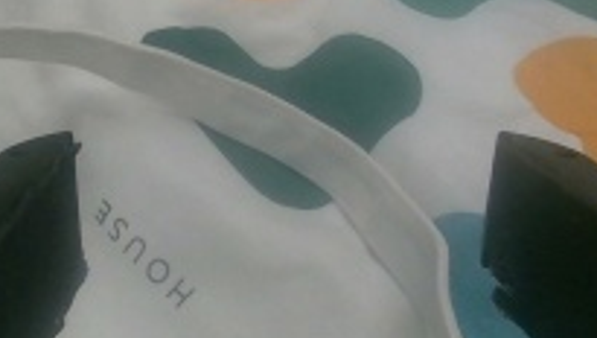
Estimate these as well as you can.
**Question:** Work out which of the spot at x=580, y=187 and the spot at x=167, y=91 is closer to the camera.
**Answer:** the spot at x=580, y=187

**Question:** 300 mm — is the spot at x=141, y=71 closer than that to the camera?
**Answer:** yes

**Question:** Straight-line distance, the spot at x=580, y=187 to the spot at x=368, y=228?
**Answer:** 149 mm

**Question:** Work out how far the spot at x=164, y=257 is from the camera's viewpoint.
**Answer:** 226 mm

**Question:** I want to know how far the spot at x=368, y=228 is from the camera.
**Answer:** 233 mm

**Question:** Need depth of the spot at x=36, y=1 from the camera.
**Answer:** 278 mm

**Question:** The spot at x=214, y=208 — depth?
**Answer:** 234 mm

